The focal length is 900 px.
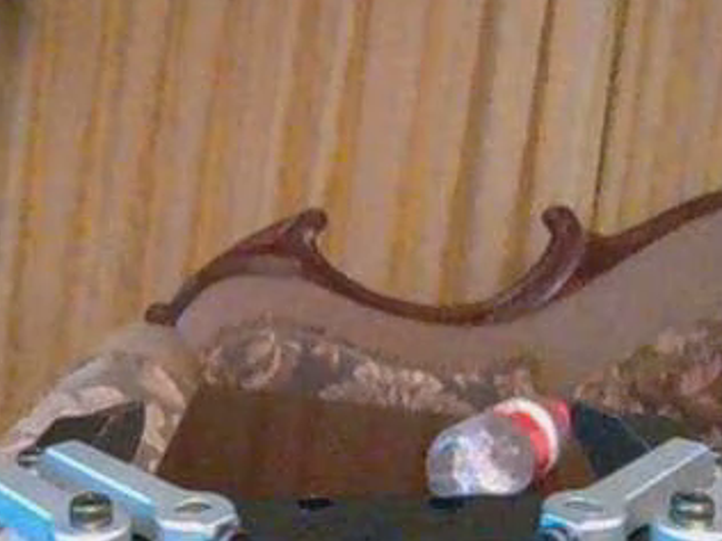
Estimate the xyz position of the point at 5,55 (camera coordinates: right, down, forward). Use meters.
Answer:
(-0.996, -0.602, 2.432)

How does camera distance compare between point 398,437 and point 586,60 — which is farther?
point 586,60

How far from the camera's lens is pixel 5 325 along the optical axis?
252.3 cm

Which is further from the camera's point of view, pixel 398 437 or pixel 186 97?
pixel 186 97

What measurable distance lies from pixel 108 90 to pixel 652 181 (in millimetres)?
1578

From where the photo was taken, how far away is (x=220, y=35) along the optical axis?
97.27 inches

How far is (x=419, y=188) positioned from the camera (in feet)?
8.379

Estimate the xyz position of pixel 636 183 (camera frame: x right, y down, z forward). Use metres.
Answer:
(0.789, -0.253, 2.616)

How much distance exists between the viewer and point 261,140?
2494 millimetres

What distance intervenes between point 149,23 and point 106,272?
0.720 metres

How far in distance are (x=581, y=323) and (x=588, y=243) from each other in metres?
0.187

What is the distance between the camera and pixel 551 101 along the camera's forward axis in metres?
2.510

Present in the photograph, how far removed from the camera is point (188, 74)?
8.150ft

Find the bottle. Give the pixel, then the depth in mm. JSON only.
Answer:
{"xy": [494, 443], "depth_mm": 641}

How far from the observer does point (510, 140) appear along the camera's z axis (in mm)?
2518

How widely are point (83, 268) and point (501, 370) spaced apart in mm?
1287

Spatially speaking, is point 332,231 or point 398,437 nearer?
point 398,437

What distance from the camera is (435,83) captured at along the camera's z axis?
8.245 feet
